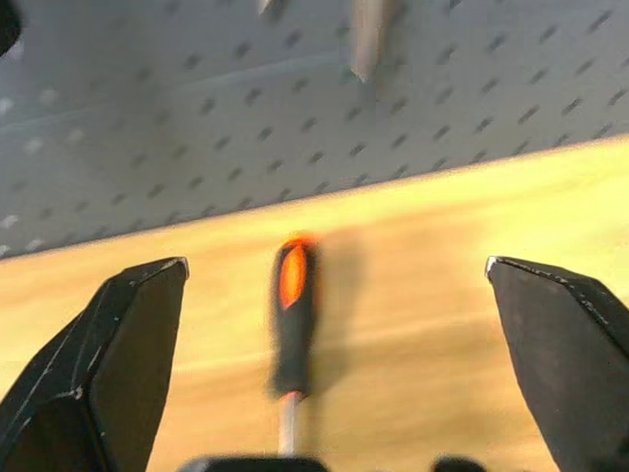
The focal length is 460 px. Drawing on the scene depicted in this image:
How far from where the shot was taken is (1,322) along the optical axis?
0.901ft

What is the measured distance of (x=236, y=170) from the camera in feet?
0.842

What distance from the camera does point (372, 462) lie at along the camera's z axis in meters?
0.191

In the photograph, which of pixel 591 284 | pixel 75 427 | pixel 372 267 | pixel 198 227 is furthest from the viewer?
pixel 198 227

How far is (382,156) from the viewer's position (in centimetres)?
25.8

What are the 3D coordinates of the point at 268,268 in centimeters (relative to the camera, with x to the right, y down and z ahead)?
(-2.6, 1.9, 25.7)

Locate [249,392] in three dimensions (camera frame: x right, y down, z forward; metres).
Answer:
(-0.032, 0.076, 0.219)

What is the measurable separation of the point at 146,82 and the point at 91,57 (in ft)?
0.081

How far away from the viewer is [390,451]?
0.629ft

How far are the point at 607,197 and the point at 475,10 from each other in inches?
4.81

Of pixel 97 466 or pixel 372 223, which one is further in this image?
pixel 372 223

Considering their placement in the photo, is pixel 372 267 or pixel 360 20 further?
pixel 372 267

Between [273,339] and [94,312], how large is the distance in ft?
0.544

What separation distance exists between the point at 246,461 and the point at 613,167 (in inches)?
10.68

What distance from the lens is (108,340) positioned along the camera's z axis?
0.220 feet

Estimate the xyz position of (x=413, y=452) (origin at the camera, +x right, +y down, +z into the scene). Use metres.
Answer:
(0.041, 0.090, 0.190)

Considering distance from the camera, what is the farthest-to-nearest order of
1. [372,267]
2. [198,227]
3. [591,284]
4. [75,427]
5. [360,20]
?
[198,227] → [372,267] → [360,20] → [591,284] → [75,427]

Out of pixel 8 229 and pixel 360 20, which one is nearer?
pixel 360 20

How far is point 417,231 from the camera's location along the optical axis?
0.251 metres

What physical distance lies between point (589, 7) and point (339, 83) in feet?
0.371

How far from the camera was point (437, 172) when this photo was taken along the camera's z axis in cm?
26.9

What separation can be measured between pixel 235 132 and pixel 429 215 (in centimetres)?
11.5

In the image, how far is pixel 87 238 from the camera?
28.9cm
